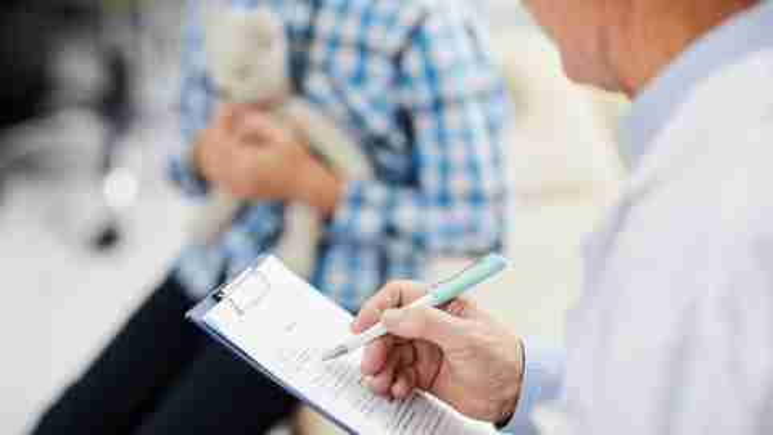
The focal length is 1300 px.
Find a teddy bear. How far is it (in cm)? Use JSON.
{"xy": [271, 87], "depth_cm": 130.8}
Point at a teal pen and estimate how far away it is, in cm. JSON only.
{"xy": [429, 300], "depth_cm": 95.3}
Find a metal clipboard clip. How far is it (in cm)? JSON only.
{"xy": [245, 290], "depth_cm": 97.3}
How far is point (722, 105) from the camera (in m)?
0.752
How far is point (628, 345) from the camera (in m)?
0.748
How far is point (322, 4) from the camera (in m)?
1.293
